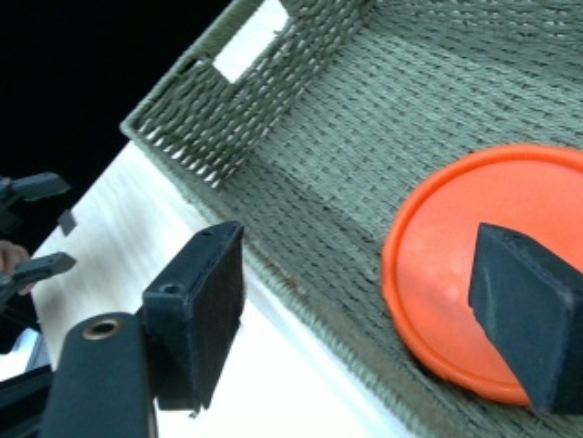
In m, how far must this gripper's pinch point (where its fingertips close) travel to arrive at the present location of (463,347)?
0.144

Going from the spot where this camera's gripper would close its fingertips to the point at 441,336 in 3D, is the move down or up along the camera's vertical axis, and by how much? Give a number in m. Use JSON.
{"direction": "down", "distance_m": 0.061}

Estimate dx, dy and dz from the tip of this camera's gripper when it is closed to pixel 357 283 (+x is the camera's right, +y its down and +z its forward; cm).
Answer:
(3.2, 4.0, 17.1)

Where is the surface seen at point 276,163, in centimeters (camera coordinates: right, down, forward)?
(-1.4, -5.3, 38.2)

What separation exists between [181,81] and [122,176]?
0.252m

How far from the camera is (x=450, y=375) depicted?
208mm

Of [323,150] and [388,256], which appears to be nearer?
[388,256]

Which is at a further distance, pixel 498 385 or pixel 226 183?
pixel 226 183

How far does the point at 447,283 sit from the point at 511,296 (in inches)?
6.36

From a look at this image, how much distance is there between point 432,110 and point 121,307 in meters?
0.355

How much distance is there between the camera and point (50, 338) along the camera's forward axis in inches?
18.19

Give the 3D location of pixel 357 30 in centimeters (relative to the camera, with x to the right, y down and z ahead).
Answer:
(6.8, -19.1, 39.6)

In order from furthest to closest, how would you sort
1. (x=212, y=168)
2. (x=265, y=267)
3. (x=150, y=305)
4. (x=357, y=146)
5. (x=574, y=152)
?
1. (x=212, y=168)
2. (x=357, y=146)
3. (x=574, y=152)
4. (x=265, y=267)
5. (x=150, y=305)

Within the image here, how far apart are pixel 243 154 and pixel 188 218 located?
9.1 cm

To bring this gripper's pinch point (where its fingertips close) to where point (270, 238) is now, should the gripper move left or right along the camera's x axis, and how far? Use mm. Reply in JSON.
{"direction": "left", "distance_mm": 34}

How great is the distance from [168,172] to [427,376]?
203 mm

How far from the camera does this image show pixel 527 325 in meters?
0.075

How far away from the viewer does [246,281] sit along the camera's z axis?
1.123ft

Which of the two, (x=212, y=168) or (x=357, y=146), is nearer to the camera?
(x=357, y=146)

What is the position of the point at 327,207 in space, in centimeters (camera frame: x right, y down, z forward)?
(3.0, -1.0, 32.7)

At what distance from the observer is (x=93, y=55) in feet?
2.360

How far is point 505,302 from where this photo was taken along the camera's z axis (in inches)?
3.26

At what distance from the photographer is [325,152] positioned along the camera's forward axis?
35.4cm

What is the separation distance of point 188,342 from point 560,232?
8.65 inches

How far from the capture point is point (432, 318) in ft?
0.750

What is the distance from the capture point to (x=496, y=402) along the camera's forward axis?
0.677 ft

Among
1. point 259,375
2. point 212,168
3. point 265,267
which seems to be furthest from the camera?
point 212,168
